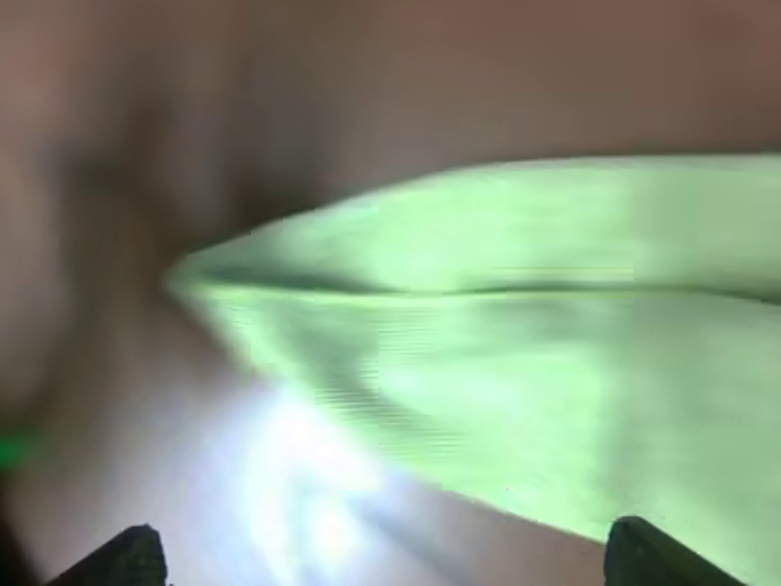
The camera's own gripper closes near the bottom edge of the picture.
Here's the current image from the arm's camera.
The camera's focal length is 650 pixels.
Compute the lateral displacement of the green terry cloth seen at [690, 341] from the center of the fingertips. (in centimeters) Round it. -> The arm's lateral step to align the jaws with the green terry cloth seen at [690, 341] is 10 centimetres to the right.
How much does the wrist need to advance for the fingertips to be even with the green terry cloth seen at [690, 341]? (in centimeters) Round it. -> The approach depth from the fingertips to the green terry cloth seen at [690, 341] is about 12 centimetres.
